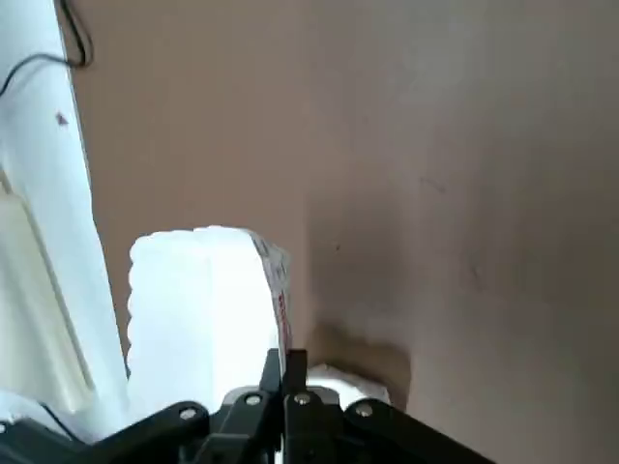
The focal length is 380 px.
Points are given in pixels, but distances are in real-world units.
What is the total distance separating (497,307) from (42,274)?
0.57m

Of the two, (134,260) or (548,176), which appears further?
(548,176)

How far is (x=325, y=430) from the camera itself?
0.295ft

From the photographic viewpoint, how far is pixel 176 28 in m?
0.33

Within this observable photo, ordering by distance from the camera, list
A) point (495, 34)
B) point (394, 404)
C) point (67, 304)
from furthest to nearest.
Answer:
point (67, 304) > point (394, 404) > point (495, 34)

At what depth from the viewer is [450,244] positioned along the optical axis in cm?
29.5

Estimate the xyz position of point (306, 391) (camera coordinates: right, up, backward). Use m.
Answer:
(-0.001, -0.047, -0.111)

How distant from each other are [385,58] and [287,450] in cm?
26.9

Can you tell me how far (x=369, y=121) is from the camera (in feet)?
0.96

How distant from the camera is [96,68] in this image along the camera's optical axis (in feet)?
1.25

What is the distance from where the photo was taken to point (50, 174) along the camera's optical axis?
17.91 inches

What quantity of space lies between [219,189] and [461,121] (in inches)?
8.81

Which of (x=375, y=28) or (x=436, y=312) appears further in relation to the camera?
(x=436, y=312)

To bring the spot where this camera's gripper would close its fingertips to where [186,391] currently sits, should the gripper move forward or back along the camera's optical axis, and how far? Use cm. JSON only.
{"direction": "forward", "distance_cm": 2.8}

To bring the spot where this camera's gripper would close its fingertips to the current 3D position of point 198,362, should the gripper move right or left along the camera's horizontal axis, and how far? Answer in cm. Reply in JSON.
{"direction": "left", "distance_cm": 4.7}

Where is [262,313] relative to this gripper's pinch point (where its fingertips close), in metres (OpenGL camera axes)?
(-0.014, 0.017, -0.021)

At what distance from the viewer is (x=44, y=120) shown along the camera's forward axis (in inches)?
16.96

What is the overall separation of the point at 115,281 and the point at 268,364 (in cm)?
40.3

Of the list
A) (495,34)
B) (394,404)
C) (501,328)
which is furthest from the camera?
(394,404)

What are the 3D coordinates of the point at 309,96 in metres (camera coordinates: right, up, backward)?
(-0.001, 0.112, -0.304)

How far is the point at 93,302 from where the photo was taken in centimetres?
50.0

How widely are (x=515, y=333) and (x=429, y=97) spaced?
195mm

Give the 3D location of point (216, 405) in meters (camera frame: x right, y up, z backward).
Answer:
(-0.046, -0.084, -0.182)

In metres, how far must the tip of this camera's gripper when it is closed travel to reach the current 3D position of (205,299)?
0.06

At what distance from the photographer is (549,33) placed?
23.4 cm

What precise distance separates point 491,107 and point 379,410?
233mm

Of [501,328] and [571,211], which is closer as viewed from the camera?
[571,211]
